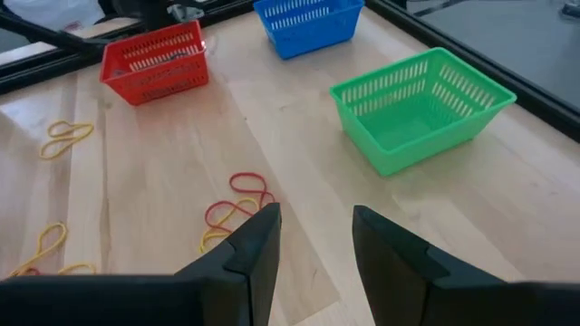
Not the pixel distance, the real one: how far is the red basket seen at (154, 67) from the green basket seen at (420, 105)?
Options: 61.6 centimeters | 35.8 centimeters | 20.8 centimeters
35.8 centimeters
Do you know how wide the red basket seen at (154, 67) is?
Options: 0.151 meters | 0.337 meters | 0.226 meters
0.151 meters
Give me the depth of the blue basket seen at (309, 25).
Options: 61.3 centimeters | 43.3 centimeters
43.3 centimeters
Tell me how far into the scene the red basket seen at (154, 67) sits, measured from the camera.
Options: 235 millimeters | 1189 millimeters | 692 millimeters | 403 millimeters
403 millimeters
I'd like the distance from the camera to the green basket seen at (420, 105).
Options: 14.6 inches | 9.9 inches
14.6 inches
